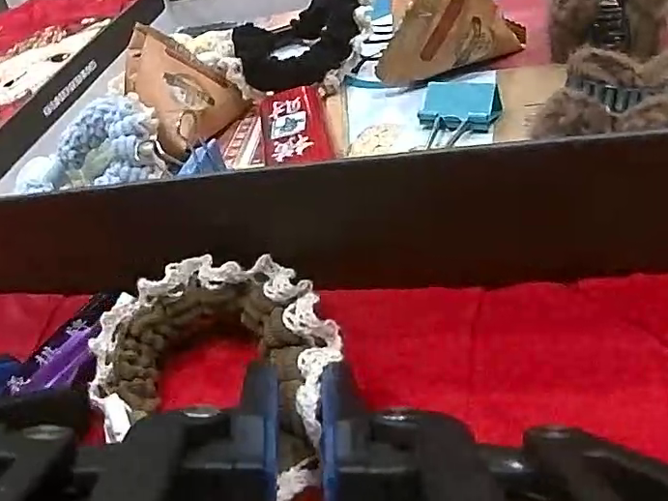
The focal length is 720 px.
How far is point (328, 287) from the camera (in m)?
0.203
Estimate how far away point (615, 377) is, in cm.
15.2
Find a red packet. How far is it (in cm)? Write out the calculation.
Location: (297, 133)
Edges: (262, 129), (327, 122)
Span in the image = √((327 − 262)² + (129 − 122)²) = 65 px
True span ≈ 2.3 cm
Distance from the camera = focal length × true span / span in the image = 720 × 2.3 / 65 = 25.5 cm
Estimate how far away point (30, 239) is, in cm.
22.9
